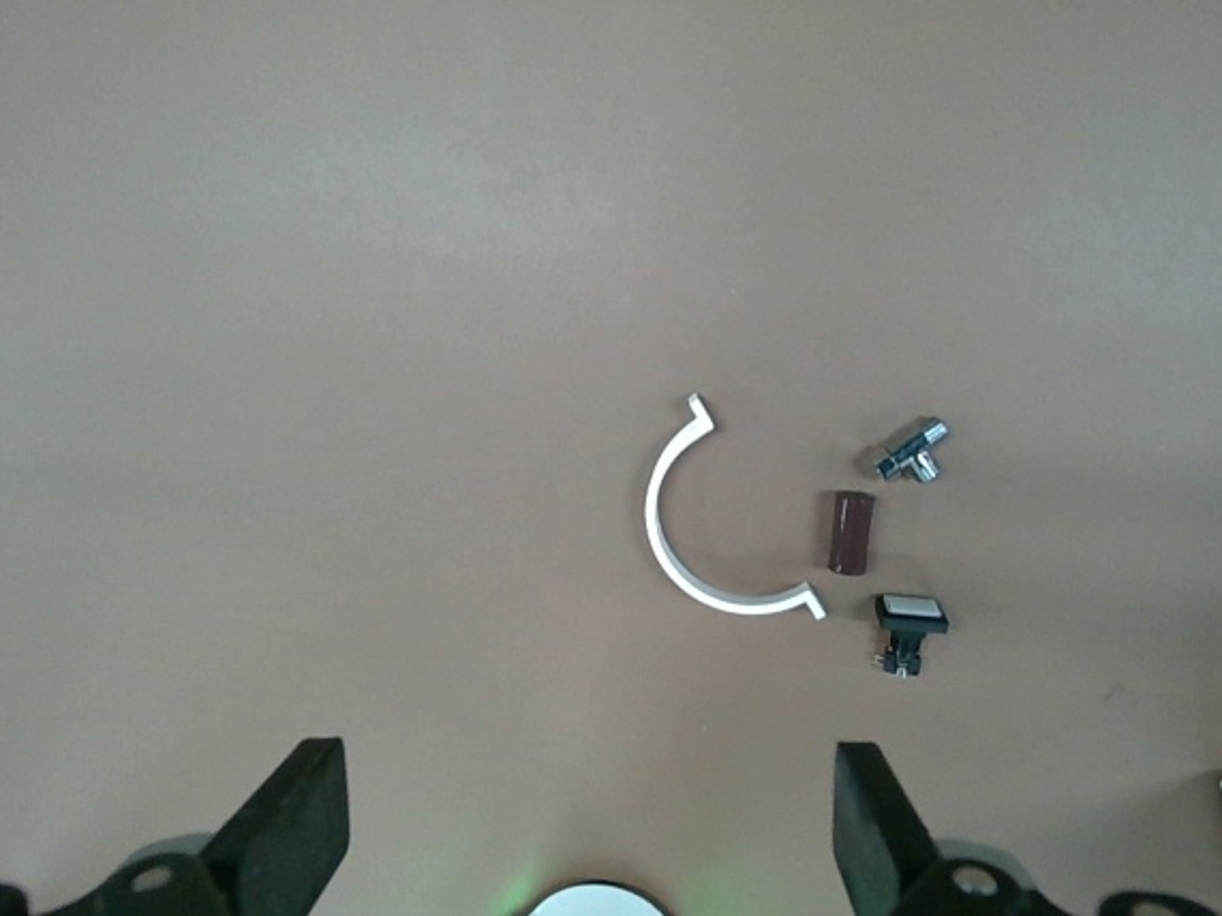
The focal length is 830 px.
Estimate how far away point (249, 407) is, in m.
0.681
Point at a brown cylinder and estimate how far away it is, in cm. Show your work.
Position in the image: (852, 521)
Endpoints: (847, 574), (855, 491)
Apparent size = √((855 − 847)² + (574 − 491)²) = 83 px
Physical size ≈ 6.4 cm
Distance = focal length × physical size ÷ apparent size = 830 × 6.4 ÷ 83 = 64.0 cm
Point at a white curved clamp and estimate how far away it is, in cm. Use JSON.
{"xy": [799, 596], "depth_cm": 64.6}
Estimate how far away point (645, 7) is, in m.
0.591
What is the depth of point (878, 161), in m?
0.597
